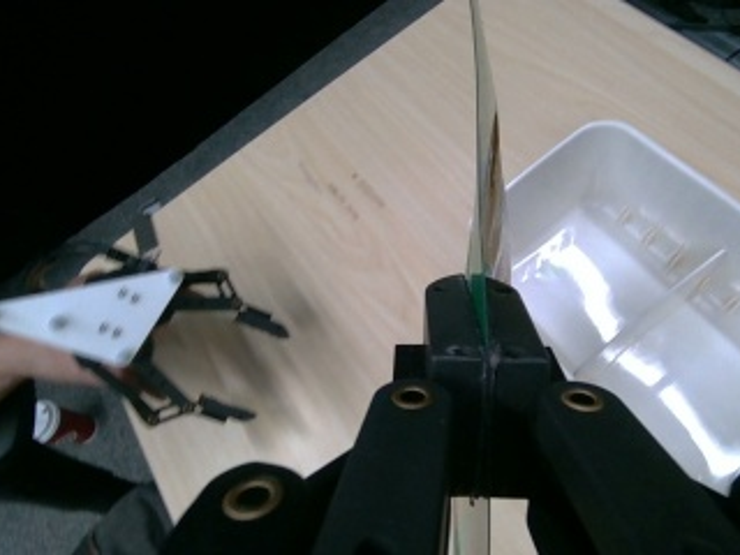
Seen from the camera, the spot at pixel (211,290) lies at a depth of 42.8 centimeters.
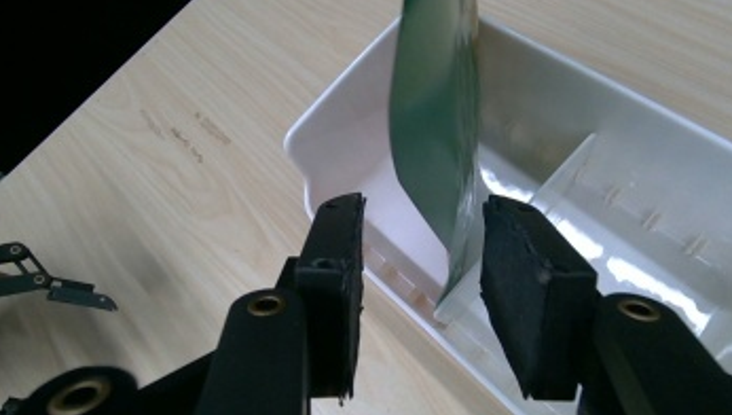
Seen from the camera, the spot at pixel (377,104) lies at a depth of 28.3 centimeters.
